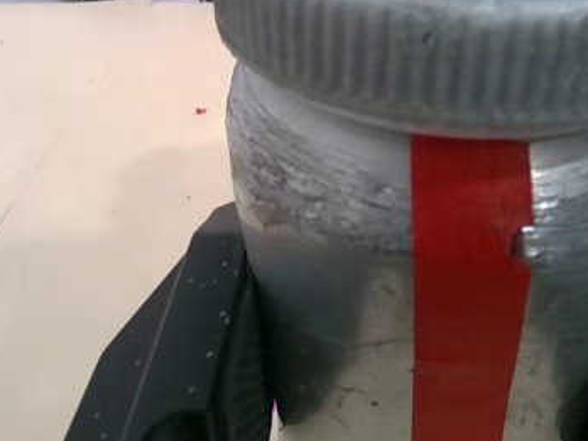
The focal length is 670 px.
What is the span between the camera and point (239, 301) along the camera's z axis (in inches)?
2.69

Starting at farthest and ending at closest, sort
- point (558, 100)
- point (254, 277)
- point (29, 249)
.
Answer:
point (29, 249)
point (254, 277)
point (558, 100)

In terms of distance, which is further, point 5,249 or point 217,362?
point 5,249

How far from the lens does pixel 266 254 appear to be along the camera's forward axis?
2.60 inches

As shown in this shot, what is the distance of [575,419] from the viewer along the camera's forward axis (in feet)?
0.236

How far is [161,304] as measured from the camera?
71mm

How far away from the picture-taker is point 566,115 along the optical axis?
5.0 centimetres

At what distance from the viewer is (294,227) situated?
6.1 cm

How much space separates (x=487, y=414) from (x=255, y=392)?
0.079 feet

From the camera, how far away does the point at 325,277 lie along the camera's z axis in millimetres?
61

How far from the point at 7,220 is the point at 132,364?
313mm

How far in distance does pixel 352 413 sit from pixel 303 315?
0.042 feet

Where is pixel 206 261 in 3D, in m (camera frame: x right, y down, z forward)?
(-0.009, 0.004, 0.073)

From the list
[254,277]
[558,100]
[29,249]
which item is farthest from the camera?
[29,249]

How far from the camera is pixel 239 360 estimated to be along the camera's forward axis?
6.7 centimetres

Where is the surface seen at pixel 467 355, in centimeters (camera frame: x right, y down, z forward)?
(1.6, 1.2, 6.1)

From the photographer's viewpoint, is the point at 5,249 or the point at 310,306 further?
the point at 5,249

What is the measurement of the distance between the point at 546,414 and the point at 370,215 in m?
0.031

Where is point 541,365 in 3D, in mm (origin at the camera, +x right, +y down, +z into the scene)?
(24, 14, 63)

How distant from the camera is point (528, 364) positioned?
6.2cm

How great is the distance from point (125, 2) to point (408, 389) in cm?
62.1

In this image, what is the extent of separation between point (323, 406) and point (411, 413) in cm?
1.0

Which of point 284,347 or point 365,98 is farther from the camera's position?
point 284,347
